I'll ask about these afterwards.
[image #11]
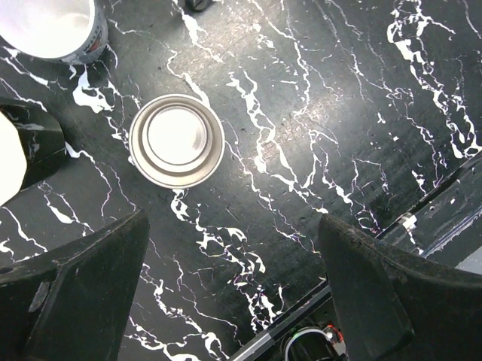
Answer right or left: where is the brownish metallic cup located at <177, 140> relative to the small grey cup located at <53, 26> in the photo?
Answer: right
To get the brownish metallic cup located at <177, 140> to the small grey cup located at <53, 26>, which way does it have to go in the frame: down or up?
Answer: up
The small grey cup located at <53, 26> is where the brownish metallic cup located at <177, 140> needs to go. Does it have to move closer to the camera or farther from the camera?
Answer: closer
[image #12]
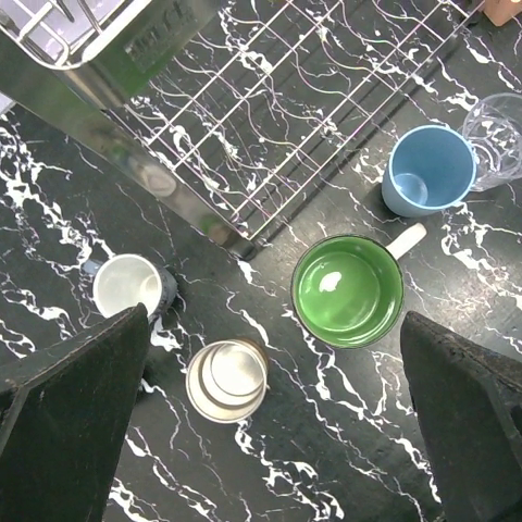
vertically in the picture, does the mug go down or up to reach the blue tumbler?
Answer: up
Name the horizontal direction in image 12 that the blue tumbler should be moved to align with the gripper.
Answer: left
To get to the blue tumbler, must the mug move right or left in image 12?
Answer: right
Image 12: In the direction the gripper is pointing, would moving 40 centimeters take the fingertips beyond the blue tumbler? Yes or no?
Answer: yes
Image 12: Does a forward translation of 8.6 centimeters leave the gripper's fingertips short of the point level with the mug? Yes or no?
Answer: yes
